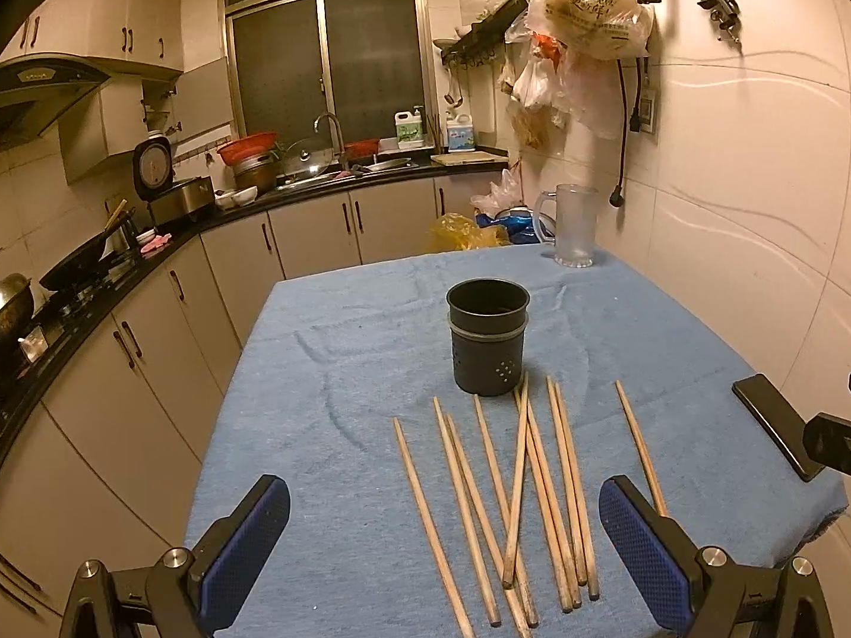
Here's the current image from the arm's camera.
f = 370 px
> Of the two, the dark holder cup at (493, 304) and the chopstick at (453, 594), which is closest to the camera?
chopstick
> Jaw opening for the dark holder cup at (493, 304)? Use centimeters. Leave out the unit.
6.9
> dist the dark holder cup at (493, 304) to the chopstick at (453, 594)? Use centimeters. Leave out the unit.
28.4
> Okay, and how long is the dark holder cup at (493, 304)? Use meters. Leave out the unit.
0.124
